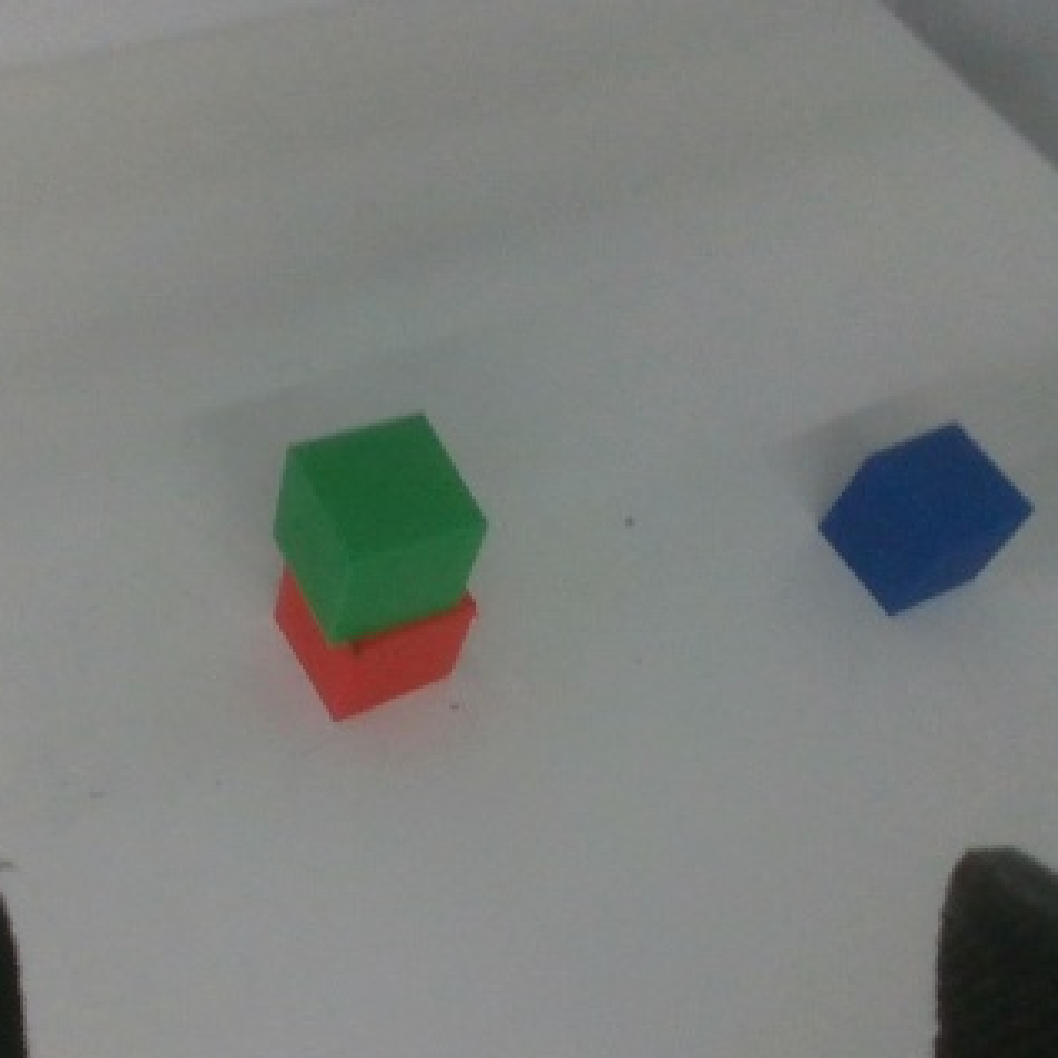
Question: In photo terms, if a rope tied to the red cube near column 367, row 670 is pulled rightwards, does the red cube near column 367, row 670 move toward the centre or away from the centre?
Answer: Toward the centre

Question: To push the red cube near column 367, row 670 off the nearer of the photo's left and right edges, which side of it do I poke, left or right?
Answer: Right

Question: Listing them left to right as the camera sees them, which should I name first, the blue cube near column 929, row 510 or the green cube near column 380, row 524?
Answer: The green cube

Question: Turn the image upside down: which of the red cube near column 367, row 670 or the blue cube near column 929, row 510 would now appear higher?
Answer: The red cube

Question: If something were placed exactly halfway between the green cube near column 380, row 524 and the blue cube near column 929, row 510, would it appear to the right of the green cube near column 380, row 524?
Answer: Yes

